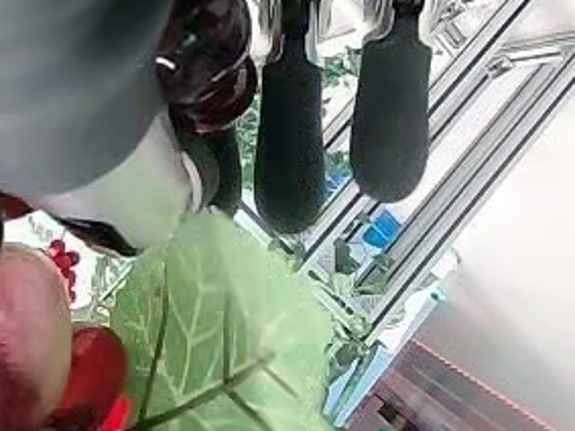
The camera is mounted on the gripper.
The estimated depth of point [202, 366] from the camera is 12.2 centimeters.
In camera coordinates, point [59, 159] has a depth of 7.4 centimeters.
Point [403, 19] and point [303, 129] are 3.8 centimeters apart.
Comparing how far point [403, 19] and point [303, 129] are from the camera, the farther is point [303, 129].
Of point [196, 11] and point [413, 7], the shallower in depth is point [196, 11].
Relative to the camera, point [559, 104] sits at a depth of 108.6 centimeters.
